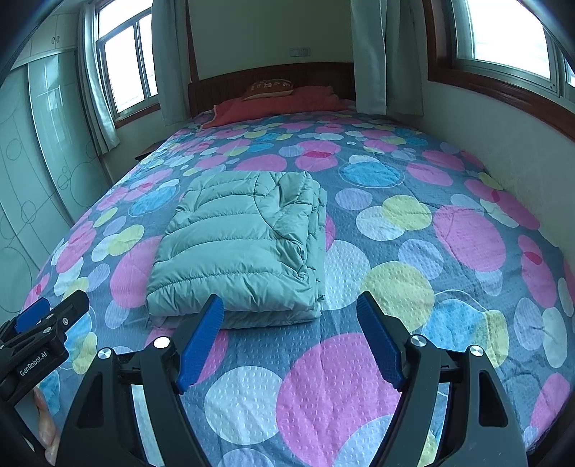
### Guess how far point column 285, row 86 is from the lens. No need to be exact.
122 cm

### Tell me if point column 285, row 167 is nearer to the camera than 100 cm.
Yes

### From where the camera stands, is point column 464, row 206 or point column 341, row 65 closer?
Point column 464, row 206

